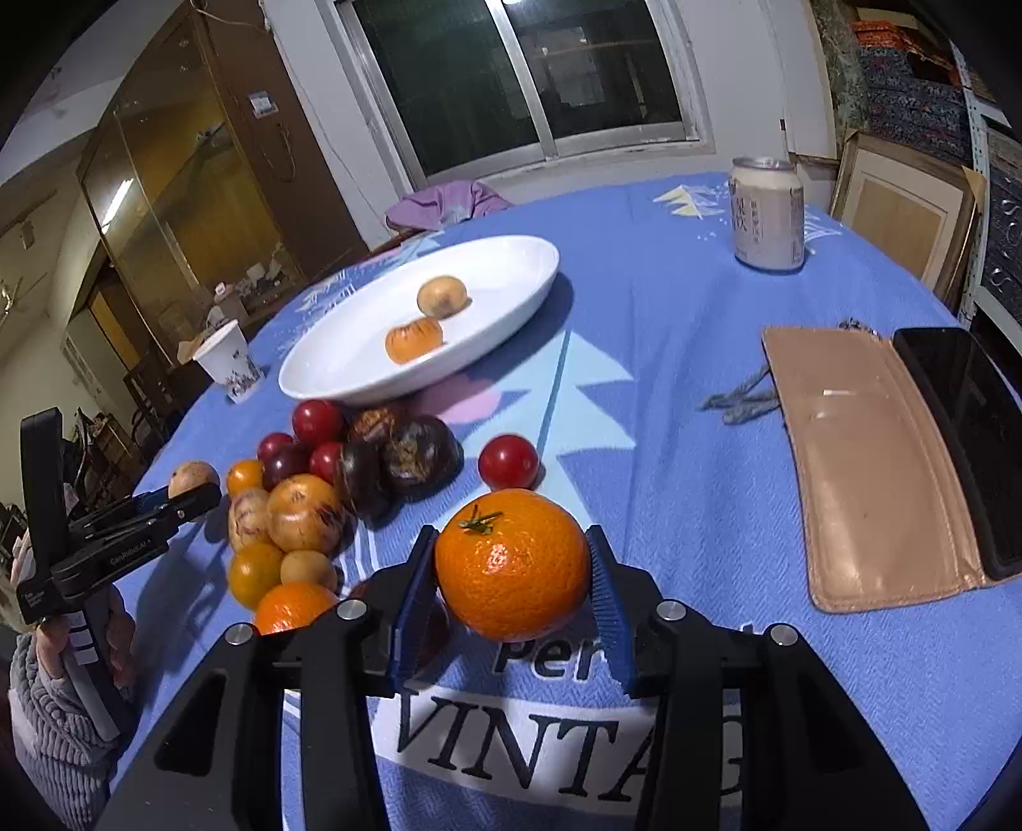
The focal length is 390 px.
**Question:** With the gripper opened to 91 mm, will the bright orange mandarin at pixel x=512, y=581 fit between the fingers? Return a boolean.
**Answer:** True

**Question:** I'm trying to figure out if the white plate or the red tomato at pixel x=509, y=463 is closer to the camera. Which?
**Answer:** The red tomato.

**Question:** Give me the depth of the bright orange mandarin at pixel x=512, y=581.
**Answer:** Approximately 94 mm.

